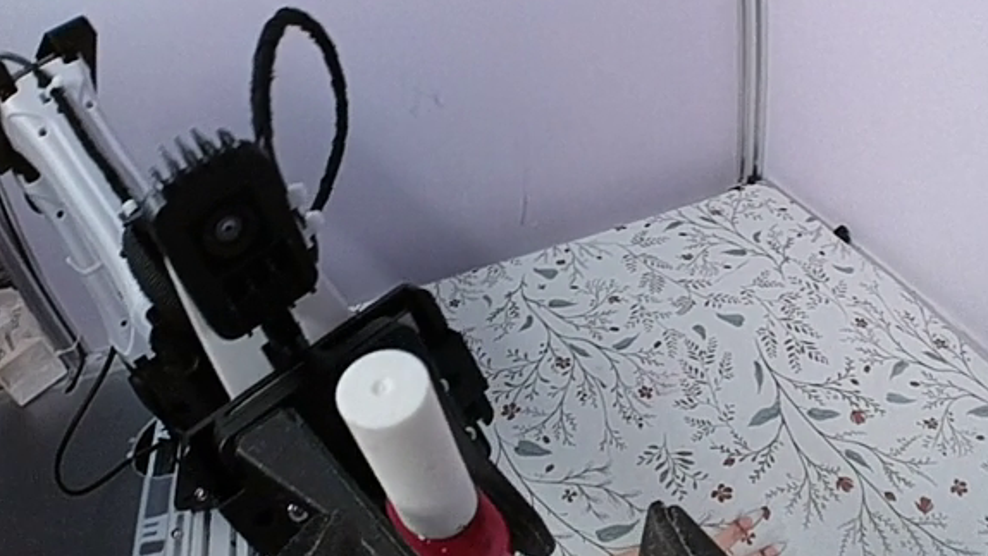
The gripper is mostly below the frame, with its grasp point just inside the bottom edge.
To land the fingertips on the white cap, translate the gripper 0.6 inches to the left, 1.2 inches up and 0.1 inches forward.
